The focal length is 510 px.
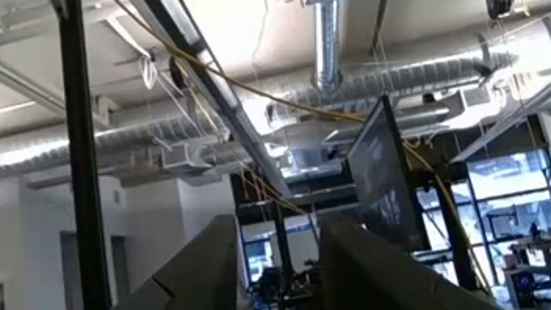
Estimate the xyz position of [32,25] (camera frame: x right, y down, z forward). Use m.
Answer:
(-1.463, -0.775, 2.915)

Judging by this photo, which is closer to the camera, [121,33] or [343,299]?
[343,299]

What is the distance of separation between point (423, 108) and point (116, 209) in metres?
3.505

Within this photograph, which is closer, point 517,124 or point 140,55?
point 140,55

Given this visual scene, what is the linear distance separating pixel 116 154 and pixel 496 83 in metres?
3.718

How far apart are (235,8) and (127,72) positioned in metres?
1.229

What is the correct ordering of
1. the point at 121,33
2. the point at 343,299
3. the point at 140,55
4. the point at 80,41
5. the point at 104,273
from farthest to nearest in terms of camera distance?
the point at 140,55 → the point at 121,33 → the point at 80,41 → the point at 104,273 → the point at 343,299

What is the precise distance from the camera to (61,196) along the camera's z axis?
19.634ft

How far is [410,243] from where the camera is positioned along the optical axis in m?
1.176

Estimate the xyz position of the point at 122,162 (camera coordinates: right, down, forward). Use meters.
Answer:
(-1.627, 0.074, 5.284)

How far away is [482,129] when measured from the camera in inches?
212.57

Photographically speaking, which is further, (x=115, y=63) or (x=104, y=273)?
(x=115, y=63)

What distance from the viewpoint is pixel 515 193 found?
535.7 cm

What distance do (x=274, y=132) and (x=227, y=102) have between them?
5.179 feet

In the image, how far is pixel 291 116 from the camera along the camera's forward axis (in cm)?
498.2

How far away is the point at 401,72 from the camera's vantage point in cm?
428.6

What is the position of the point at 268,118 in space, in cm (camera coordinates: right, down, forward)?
(-8.0, -35.8, 493.5)

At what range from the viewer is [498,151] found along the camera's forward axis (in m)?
5.515

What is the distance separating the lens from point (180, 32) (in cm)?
240.2

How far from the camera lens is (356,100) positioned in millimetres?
4433

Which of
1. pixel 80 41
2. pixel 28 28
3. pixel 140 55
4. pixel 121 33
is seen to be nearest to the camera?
pixel 80 41

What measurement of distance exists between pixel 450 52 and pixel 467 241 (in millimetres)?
3074

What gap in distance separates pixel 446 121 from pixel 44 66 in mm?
3783
